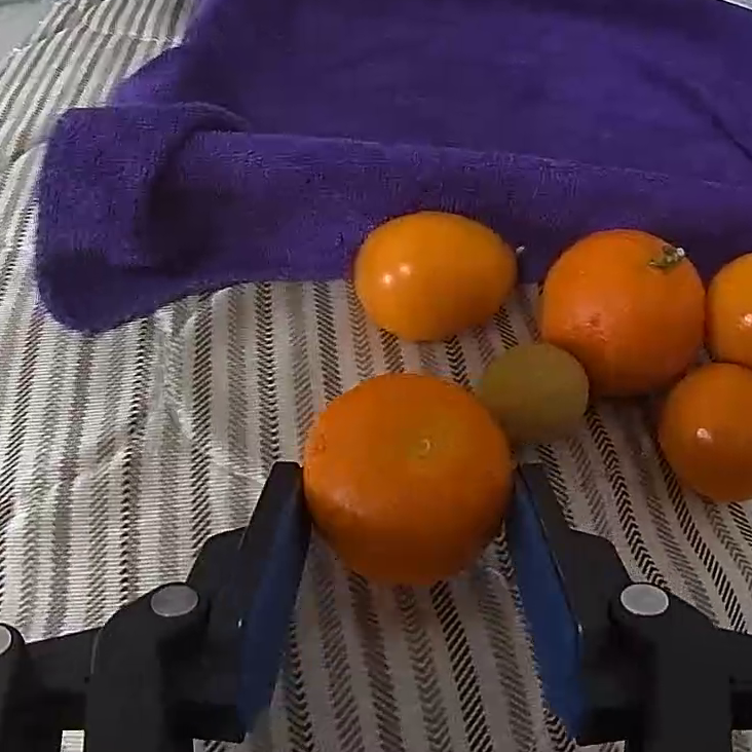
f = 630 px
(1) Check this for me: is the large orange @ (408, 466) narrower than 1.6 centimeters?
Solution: Nope
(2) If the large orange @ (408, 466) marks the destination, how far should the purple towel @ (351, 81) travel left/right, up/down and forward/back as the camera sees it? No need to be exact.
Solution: 2 centimeters to the right / 11 centimeters down / 12 centimeters back
